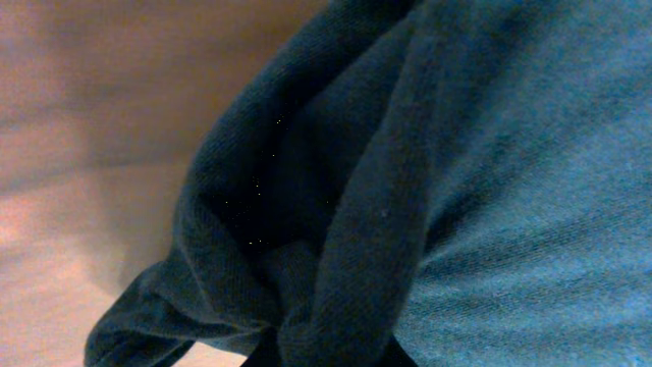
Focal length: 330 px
sensor-to-point at 234,147 distance	3.2 in
sensor-to-point at 475,165 distance	3.6 in
sensor-to-point at 401,246 distance	2.8 in
sensor-to-point at 565,222 distance	3.8 in
sensor-to-point at 214,264 distance	3.3 in
sensor-to-point at 111,151 distance	3.3 in
